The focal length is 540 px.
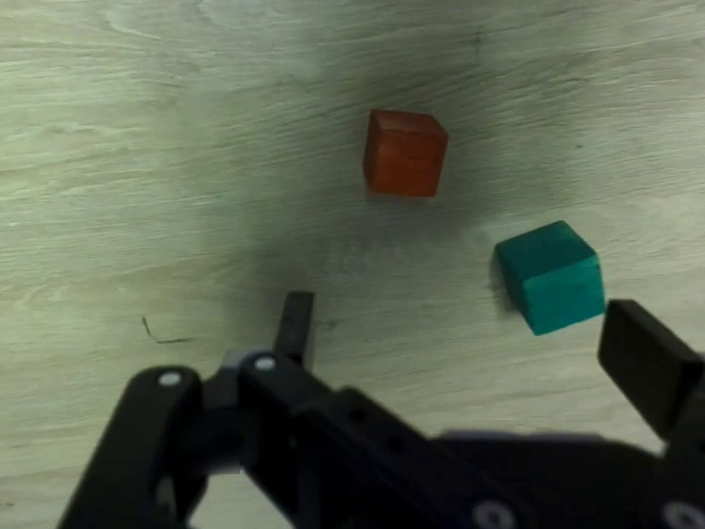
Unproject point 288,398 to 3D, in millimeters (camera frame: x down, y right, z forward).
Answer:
(26, -12, 103)

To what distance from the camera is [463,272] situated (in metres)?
0.389

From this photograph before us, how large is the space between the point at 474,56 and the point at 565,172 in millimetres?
102

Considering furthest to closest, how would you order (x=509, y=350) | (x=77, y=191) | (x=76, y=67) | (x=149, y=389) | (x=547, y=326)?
(x=509, y=350) → (x=547, y=326) → (x=77, y=191) → (x=76, y=67) → (x=149, y=389)

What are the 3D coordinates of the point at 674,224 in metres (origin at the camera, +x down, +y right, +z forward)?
(-0.029, 0.232, 0.392)

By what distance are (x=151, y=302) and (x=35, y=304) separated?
2.91 inches

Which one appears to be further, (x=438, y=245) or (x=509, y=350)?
(x=509, y=350)

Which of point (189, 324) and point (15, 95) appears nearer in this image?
point (15, 95)

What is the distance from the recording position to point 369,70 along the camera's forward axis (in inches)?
12.17

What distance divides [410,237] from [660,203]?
0.586 feet

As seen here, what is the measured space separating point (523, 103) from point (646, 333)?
22.8 cm

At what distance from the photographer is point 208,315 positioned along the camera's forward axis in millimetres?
380

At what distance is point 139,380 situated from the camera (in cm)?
10.5

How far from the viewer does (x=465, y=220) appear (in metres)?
0.367

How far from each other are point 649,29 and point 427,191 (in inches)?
6.38

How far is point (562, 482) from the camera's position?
8.6 centimetres

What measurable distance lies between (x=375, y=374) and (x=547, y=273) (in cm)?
15.9

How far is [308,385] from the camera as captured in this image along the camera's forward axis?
10.8 cm

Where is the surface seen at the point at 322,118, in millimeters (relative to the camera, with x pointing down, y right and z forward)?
(-86, -18, 319)

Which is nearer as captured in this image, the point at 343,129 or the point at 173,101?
the point at 173,101

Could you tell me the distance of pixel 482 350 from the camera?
0.430 meters

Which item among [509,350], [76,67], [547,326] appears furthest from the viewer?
[509,350]

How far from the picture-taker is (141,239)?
34.3 centimetres
